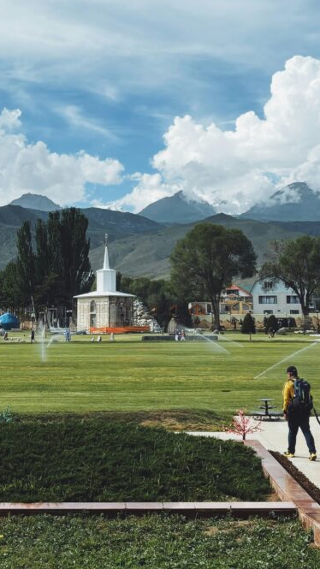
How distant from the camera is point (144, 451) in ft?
42.1

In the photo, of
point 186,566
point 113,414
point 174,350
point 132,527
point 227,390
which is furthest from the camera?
point 174,350

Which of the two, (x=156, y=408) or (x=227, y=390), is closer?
(x=156, y=408)

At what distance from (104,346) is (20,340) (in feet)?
44.4

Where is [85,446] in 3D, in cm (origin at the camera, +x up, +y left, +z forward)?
(-253, 118, 1310)

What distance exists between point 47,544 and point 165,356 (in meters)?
36.0

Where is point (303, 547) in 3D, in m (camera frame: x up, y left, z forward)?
(-2.72, -1.49, 8.87)

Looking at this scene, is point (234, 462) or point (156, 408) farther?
point (156, 408)

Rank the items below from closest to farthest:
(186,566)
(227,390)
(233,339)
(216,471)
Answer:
(186,566) < (216,471) < (227,390) < (233,339)

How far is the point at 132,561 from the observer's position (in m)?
8.31

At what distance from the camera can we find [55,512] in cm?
1029

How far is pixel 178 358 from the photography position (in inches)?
1651

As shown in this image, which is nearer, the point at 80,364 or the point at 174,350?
the point at 80,364

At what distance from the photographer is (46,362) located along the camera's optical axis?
130 ft

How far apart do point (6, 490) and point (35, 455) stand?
1.54 meters

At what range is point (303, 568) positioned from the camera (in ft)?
26.7

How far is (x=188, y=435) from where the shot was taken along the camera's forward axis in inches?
581

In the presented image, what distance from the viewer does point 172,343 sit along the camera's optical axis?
6477cm

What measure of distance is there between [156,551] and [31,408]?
1249cm

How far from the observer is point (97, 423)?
15.3 metres

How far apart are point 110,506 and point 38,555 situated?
6.20 ft

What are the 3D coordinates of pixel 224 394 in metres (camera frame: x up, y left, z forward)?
(-3.24, -1.91, 24.49)

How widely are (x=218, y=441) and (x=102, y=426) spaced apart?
2.14 m
